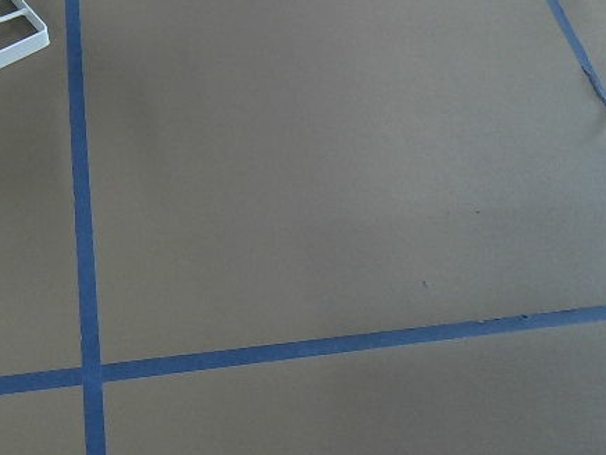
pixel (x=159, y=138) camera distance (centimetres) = 42.5
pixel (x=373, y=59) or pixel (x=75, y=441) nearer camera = pixel (x=75, y=441)
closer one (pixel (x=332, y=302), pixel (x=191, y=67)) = pixel (x=332, y=302)
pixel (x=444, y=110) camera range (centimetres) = 48.9
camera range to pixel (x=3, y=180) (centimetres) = 38.7
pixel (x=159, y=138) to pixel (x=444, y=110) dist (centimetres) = 21.1
